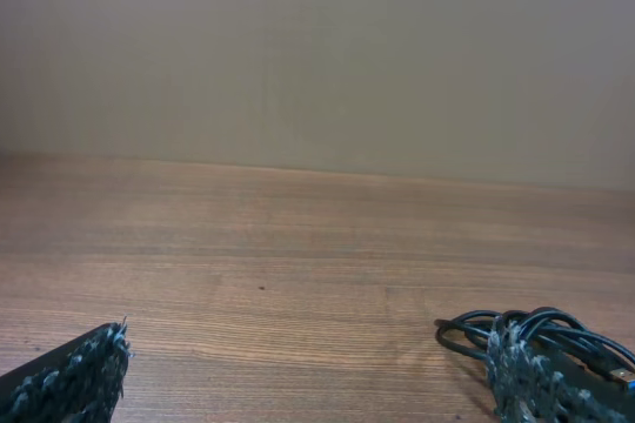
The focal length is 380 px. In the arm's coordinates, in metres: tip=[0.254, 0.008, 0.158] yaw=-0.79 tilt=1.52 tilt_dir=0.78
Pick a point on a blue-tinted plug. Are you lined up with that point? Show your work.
Blue-tinted plug: at (626, 377)
Where the gripper would land if lowered straight down: below the picture
Offset right in the picture ≈ 0.231 m
Offset up in the picture ≈ 0.109 m
Picture right, in the arm's axes = (cos(yaw), sin(yaw)) = (cos(-0.79), sin(-0.79)) = (0.704, -0.710)
Picture up, in the arm's axes = (-sin(yaw), cos(yaw)) = (0.710, 0.704)
Move = offset right · picture right + offset up · picture up = 0.231 · (0.704, -0.710) + 0.109 · (0.710, 0.704) = (0.240, -0.087) m
Goal = tip + move = (0.254, 0.008) + (0.240, -0.087) = (0.494, -0.079) m
Distance to move = √(0.240² + (-0.087)²) = 0.255 m
Lined up (within 0.02 m)? 0.255 ≥ 0.02, so no
